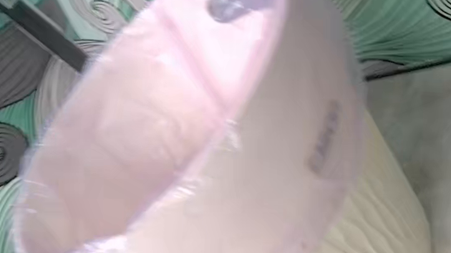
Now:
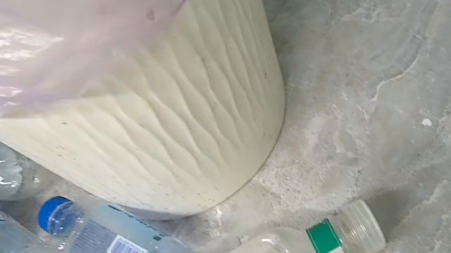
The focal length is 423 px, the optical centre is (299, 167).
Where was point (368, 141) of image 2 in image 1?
out of view
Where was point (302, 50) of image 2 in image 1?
[445, 184]
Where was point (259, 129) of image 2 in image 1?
out of view
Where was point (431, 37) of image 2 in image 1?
out of view
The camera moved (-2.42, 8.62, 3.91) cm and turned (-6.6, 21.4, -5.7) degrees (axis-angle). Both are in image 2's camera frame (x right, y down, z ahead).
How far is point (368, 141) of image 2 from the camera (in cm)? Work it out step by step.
Same point in image 1: out of view, so can't triangulate
Depth ≈ 38.9 cm
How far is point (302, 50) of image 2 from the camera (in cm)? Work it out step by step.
Same point in image 1: (445, 184)
Lens distortion: small, but non-square pixels can throw off triangulation
Depth ≈ 45.6 cm
